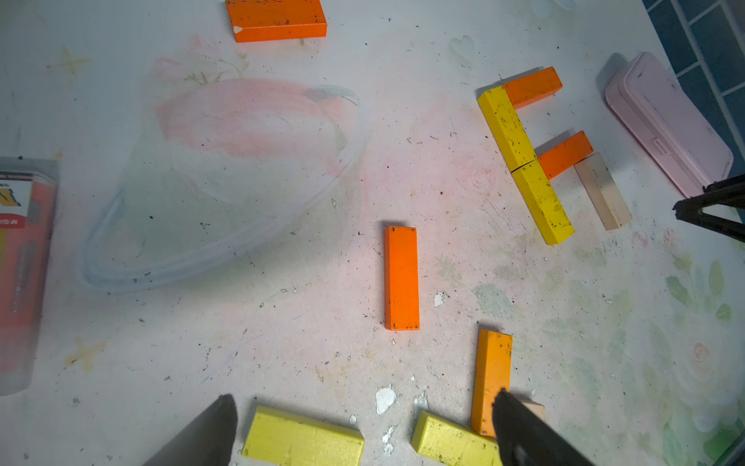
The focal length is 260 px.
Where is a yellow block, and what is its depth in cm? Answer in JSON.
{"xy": [531, 180], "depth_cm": 28.9}
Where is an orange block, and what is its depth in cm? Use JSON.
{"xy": [402, 264], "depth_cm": 23.8}
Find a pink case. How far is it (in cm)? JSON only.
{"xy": [648, 101], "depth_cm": 33.6}
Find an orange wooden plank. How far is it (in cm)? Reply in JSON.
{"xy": [575, 149], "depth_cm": 31.2}
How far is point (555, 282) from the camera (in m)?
0.294
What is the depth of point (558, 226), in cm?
28.8
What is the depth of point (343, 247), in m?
0.242
